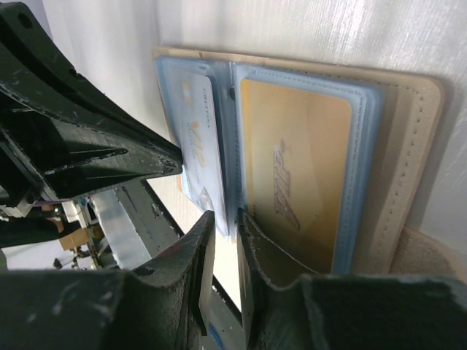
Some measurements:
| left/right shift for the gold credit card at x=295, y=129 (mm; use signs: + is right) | +25 |
